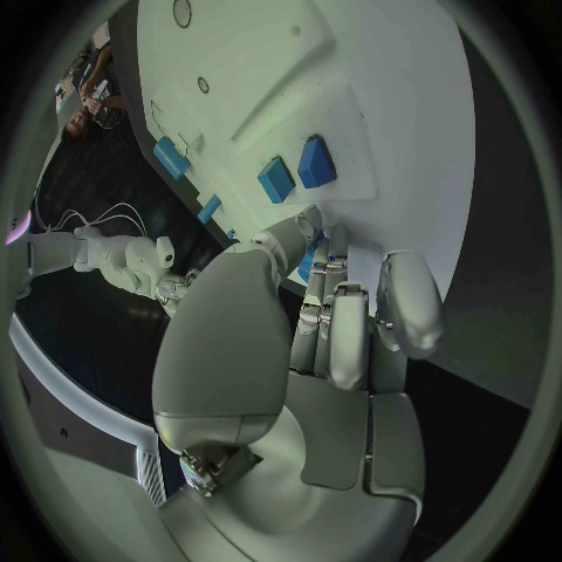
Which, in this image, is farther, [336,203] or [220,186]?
[220,186]

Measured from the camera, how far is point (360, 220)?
0.360 ft

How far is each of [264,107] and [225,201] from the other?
15.6 centimetres

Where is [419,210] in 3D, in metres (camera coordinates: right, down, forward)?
(0.081, -0.034, 0.070)

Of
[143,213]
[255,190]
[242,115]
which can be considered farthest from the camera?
[143,213]

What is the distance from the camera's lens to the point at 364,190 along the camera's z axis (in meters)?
0.085

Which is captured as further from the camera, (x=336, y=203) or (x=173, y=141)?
(x=173, y=141)

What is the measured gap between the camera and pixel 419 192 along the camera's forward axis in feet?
0.209

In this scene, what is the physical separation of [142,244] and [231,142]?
309 mm

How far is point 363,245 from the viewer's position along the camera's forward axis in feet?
0.411

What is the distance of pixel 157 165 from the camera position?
0.417 metres

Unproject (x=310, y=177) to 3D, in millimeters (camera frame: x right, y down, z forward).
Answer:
(15, -45, 79)

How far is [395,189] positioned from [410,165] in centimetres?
1.6

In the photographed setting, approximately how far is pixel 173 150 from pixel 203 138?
3.64 inches

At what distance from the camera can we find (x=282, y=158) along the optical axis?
102 millimetres

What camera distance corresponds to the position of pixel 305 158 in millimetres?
78

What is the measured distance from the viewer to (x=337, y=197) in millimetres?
101

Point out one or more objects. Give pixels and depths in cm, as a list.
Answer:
- blocks (279, 180): 10.6 cm
